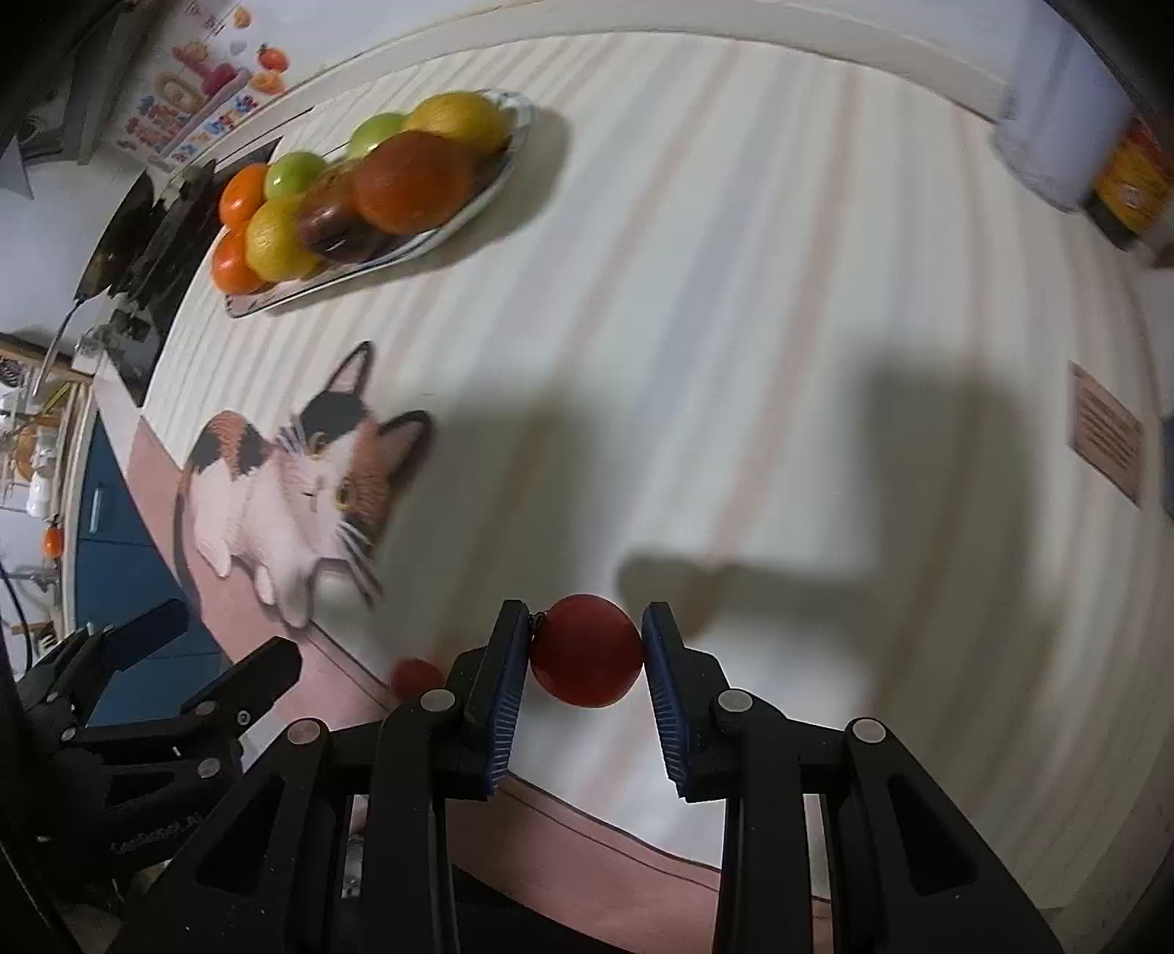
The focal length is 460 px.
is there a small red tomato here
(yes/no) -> Yes
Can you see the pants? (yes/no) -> No
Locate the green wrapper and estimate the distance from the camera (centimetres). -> Not in frame
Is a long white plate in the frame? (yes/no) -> Yes
